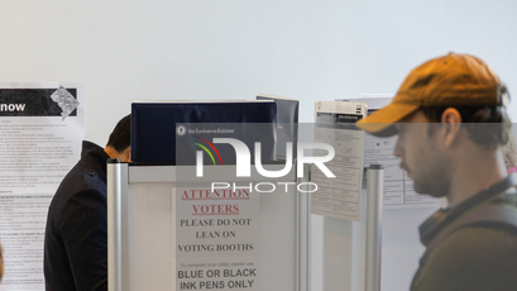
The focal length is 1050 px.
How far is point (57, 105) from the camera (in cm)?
361.7
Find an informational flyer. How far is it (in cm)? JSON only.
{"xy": [216, 256], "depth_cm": 264.9}
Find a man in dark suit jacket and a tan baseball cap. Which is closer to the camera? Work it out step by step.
Man in dark suit jacket: at (81, 290), depth ≈ 287.8 cm
Tan baseball cap: at (439, 91), depth ≈ 194.4 cm
Depths: 194.4 < 287.8
Closer: tan baseball cap
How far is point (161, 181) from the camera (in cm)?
262.8
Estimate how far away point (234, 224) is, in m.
2.657
